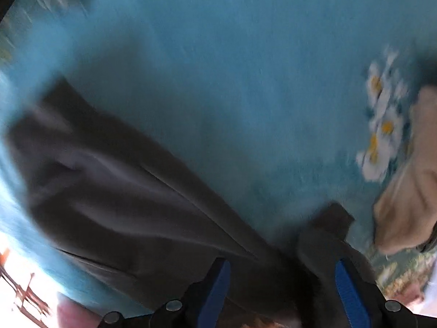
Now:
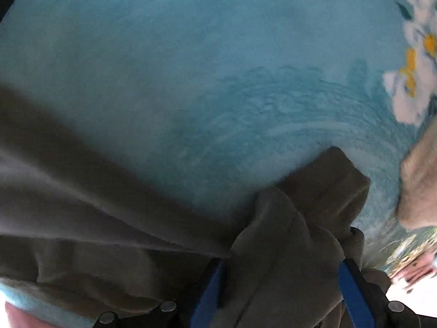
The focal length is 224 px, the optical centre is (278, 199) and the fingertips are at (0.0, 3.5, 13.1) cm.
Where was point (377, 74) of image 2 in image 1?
[352, 155]
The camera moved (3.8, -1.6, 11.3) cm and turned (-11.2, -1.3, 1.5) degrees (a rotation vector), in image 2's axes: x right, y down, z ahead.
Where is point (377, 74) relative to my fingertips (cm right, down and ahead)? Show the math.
Match in image 1: (352, 155)
Lens distortion: too large to triangulate
Estimated depth: about 11.2 cm
Right of the camera: about 6.0 cm
Down from the camera: about -7.7 cm
Offset = (right, down, depth) - fingertips = (6.0, -7.7, 11.2) - (0.0, 3.5, 13.1) = (6.0, -11.2, -1.9) cm
Would closing now pinch that exact spot? no
